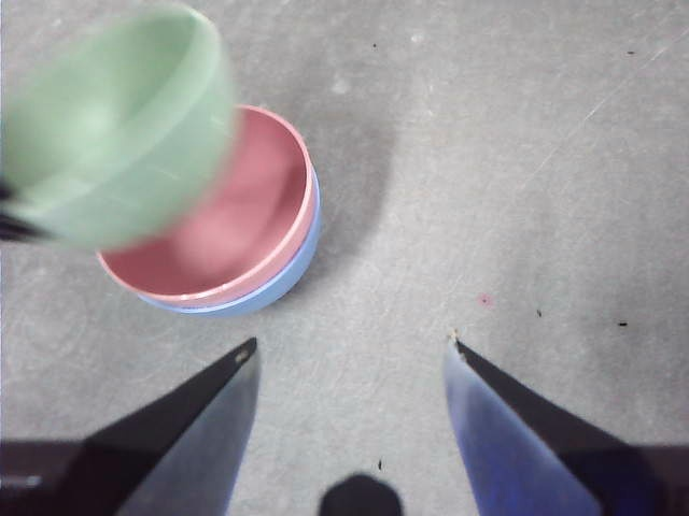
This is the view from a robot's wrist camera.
| the green bowl located at [118, 134] left-right relation to gripper | left |
| the blue bowl located at [276, 287] approach depth from the fingertips (centimeters) | 15.0 |
| the blue bowl located at [276, 287] L/R of the fingertips | left |
